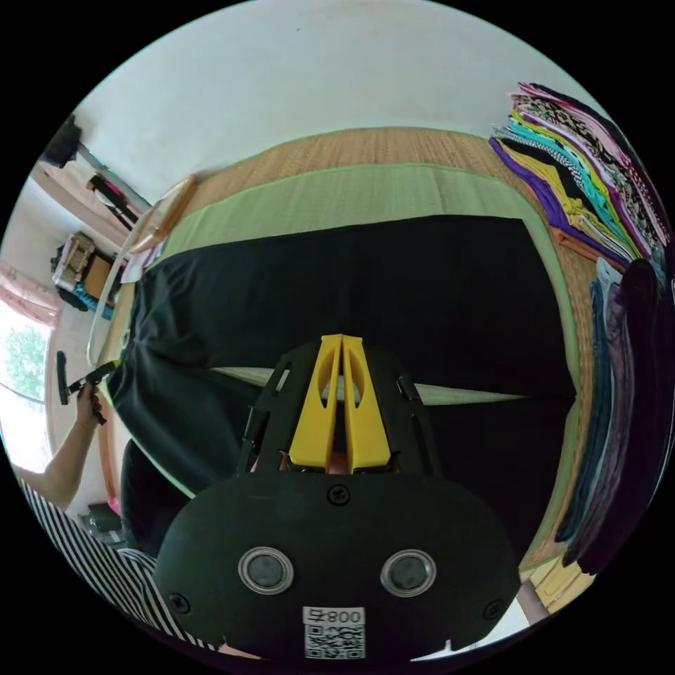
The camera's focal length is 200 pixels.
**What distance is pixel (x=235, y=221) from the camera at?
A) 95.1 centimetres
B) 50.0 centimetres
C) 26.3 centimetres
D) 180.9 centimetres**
B

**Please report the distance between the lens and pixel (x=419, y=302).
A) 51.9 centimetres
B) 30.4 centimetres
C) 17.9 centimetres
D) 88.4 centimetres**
B

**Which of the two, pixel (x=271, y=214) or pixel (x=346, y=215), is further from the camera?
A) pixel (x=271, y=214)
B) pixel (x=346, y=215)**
A

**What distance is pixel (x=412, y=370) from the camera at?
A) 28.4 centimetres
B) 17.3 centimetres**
A

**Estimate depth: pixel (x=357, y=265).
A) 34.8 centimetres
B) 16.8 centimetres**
A

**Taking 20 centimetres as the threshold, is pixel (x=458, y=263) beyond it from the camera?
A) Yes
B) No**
A

